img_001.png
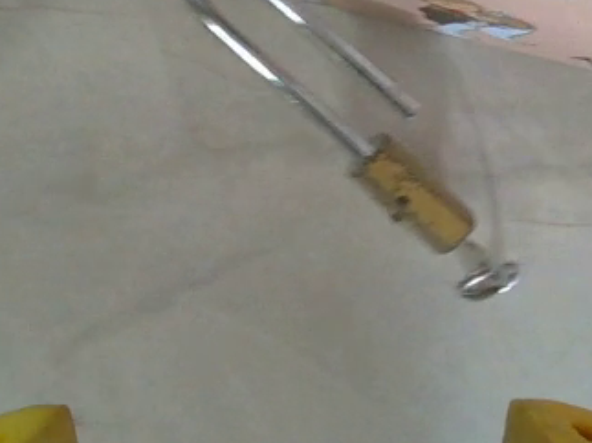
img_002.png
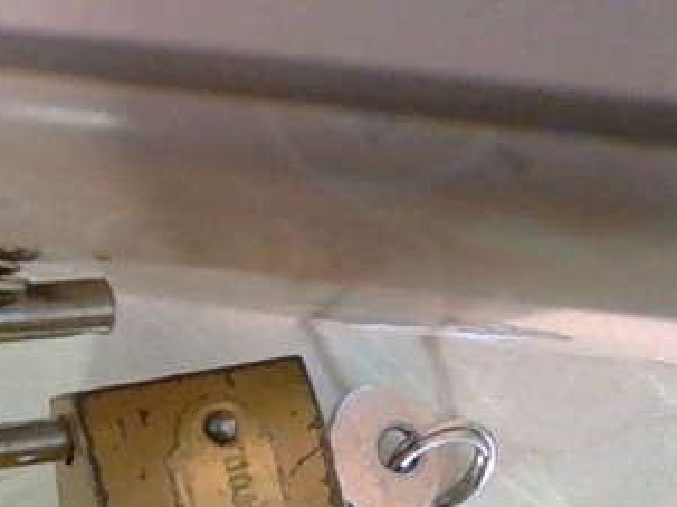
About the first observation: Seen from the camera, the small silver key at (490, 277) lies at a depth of 18 centimeters.
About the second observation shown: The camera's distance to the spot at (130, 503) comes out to 8 centimeters.
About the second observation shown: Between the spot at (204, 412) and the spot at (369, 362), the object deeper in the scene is the spot at (369, 362).
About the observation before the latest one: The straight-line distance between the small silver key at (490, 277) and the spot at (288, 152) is 6 centimeters.
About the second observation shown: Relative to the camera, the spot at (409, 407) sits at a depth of 11 centimeters.
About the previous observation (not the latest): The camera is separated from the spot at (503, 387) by 18 centimeters.
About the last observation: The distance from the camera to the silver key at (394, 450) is 11 centimeters.
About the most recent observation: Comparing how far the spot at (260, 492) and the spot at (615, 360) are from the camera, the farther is the spot at (615, 360).
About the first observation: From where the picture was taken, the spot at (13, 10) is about 19 centimeters away.
